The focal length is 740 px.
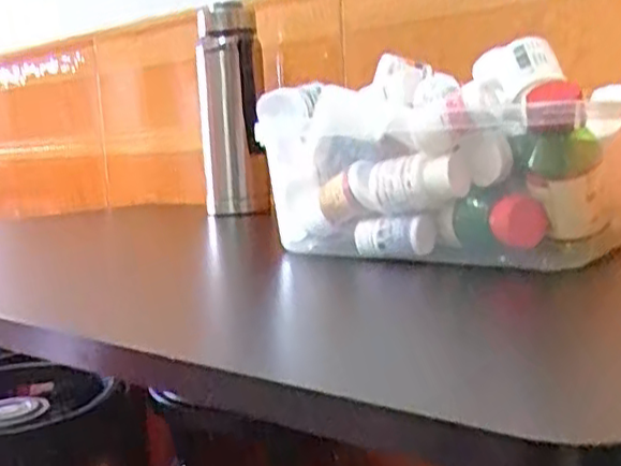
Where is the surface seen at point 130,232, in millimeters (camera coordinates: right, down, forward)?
(-251, -1, 1019)

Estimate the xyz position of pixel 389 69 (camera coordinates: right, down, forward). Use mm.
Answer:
(57, -117, 527)

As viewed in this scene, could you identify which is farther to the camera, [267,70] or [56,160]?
[56,160]

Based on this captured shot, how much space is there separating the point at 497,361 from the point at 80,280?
75.6 centimetres

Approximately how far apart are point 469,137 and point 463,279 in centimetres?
9.1

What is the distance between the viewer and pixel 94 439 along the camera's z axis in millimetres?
685

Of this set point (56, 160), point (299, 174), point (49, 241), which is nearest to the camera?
point (299, 174)

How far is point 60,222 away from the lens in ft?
3.090

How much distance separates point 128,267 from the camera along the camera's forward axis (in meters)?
1.086

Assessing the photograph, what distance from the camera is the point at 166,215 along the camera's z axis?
1030mm

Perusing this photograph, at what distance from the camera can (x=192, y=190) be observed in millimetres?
1303

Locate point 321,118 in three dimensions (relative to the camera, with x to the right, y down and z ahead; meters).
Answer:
(0.007, -0.079, 0.507)

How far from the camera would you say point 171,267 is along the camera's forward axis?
1139 mm

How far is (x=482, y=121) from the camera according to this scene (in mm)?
407

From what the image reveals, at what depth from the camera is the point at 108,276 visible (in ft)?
3.584

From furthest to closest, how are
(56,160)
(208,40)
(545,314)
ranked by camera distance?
(56,160)
(208,40)
(545,314)

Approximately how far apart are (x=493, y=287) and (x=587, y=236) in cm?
6.2

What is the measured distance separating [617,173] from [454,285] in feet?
0.377

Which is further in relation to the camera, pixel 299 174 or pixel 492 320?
pixel 299 174

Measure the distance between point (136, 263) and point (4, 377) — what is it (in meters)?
0.316

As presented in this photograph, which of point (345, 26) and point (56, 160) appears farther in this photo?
point (56, 160)

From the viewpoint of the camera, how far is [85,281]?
108.5 centimetres

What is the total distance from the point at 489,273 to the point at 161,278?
0.777 m
